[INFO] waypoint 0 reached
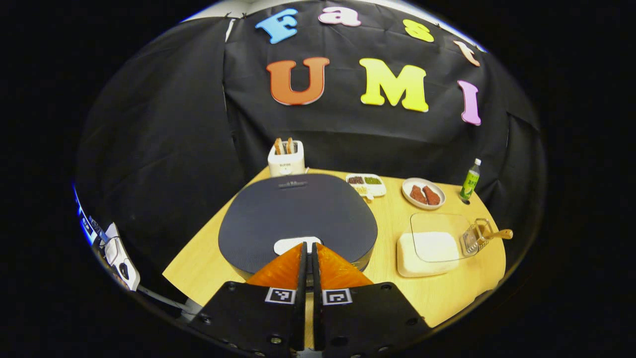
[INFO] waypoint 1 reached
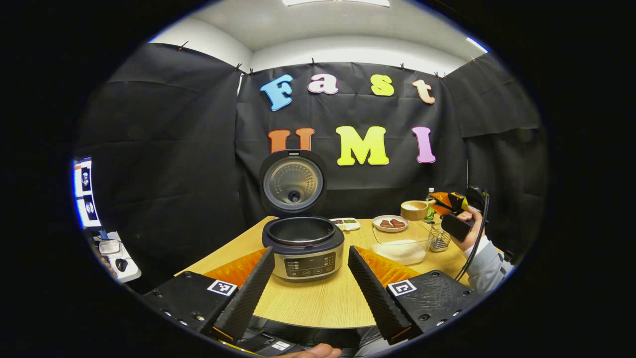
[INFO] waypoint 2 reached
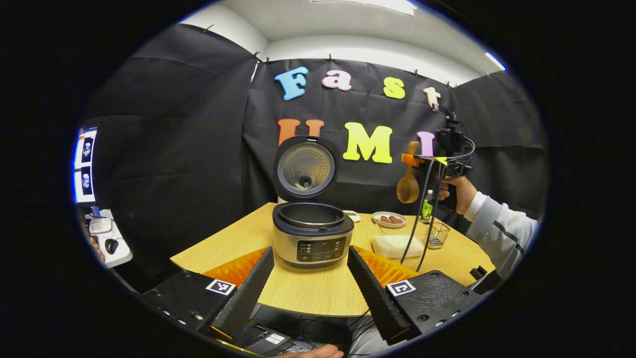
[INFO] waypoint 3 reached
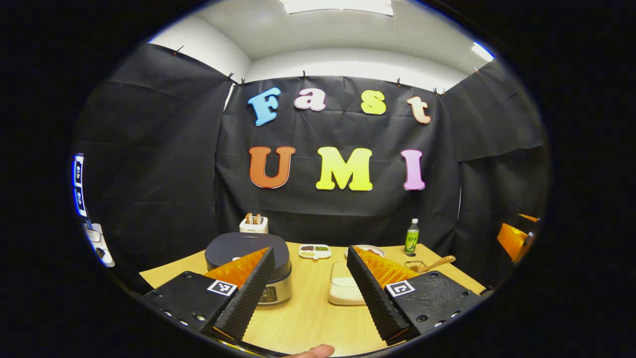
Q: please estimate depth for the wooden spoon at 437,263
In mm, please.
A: 318 mm
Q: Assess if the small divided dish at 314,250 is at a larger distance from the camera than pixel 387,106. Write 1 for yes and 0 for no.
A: 0
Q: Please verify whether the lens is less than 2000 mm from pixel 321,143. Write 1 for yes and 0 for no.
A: 1
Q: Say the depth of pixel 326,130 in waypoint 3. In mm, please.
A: 990 mm
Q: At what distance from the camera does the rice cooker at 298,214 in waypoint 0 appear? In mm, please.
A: 199 mm
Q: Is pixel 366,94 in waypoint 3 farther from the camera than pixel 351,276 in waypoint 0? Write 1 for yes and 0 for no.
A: 1
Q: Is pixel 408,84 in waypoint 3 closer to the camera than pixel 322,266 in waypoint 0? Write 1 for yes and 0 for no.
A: 0
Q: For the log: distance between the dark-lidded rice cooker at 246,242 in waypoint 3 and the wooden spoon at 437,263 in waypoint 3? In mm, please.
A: 586 mm
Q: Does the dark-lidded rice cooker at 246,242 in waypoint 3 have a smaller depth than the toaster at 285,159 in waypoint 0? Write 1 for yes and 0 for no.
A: 1
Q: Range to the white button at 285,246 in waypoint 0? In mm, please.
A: 151 mm
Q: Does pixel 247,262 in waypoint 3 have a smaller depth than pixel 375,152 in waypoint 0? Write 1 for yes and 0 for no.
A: 1
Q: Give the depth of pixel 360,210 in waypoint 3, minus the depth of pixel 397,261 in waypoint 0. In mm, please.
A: 637 mm
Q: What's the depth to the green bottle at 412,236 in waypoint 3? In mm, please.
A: 636 mm
